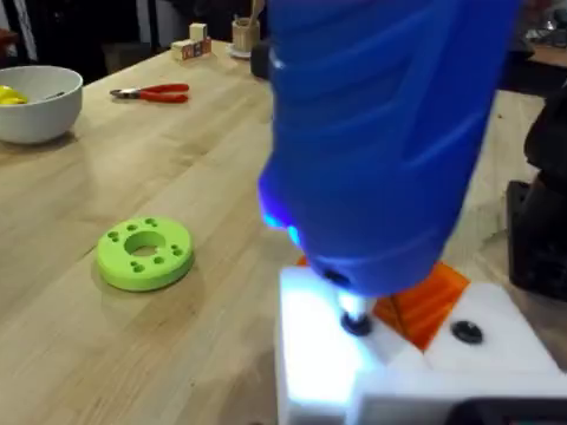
**Question:** How far is the flat green disc @ [147, 250] from where the picture was taken (cm)? Round it.
**Answer:** 41 cm

**Question:** The spot at pixel [4, 401] — depth (cm)? Round it.
**Answer:** 28 cm

**Question:** In three-dimensional space, how far apart are the spot at pixel [443, 222] and the flat green disc @ [147, 250] (cm)? Round it.
**Answer:** 35 cm

**Question:** What's the length of the vector from the spot at pixel [227, 328] to the spot at pixel [157, 195] (cm)? Round it.
**Answer:** 21 cm

**Question:** How much distance separates the camera from the spot at pixel [227, 328] (cm)? Round it.
**Answer:** 35 cm

